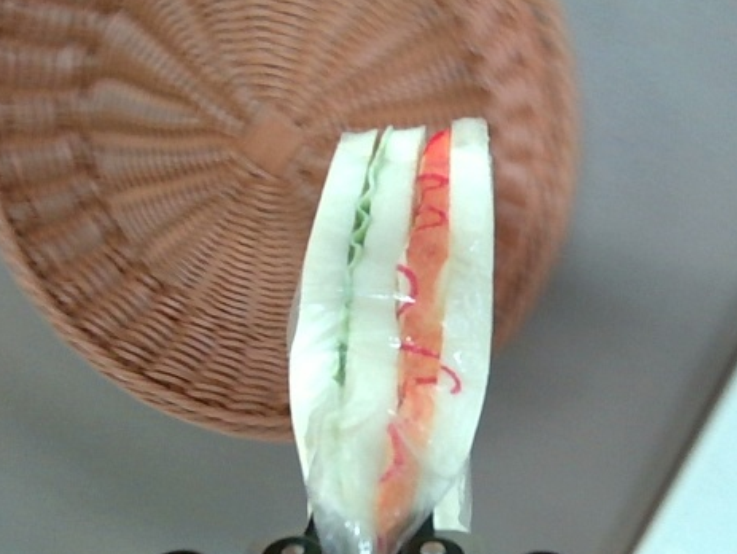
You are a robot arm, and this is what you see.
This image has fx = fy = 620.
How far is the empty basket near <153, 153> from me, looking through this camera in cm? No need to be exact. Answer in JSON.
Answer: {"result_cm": 35}
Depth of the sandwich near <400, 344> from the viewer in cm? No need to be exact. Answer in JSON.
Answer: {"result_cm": 16}
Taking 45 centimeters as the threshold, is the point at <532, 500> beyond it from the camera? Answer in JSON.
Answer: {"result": false}
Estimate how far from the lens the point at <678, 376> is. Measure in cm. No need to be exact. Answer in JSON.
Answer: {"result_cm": 32}
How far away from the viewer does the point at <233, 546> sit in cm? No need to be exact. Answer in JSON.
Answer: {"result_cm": 42}
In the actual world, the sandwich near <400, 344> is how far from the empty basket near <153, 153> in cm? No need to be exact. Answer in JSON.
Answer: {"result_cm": 24}
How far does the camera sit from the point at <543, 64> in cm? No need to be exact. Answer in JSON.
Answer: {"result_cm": 25}
